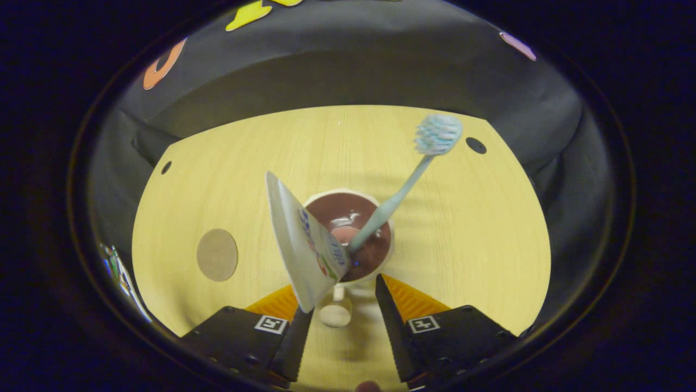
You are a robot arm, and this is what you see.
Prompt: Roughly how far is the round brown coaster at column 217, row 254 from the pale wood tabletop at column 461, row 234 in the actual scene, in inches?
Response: Best guess: 14 in.

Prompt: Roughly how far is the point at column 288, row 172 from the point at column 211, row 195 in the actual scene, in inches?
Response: Best guess: 6 in.

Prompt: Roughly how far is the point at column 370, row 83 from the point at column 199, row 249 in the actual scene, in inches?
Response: Best guess: 18 in.

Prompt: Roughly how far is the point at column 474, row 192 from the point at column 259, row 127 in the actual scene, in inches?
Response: Best guess: 17 in.

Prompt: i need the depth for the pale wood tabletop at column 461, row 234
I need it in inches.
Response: Depth: 8 in.

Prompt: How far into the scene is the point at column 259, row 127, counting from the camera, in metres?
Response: Close to 0.32 m.

